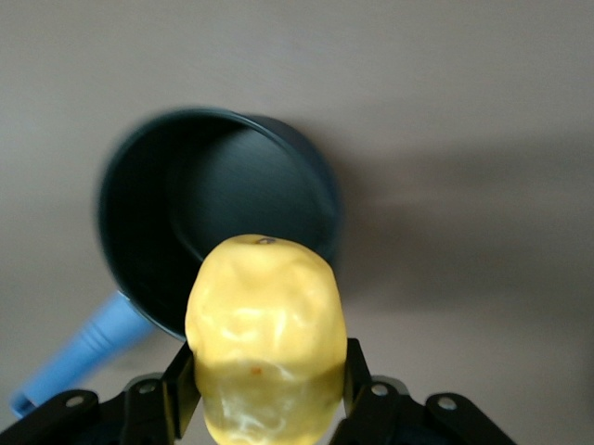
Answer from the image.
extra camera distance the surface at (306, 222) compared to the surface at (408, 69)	5 cm
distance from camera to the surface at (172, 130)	26 cm
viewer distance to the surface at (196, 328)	13 cm
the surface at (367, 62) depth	27 cm
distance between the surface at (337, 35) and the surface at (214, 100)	11 cm
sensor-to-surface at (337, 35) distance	26 cm
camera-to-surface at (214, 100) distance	30 cm
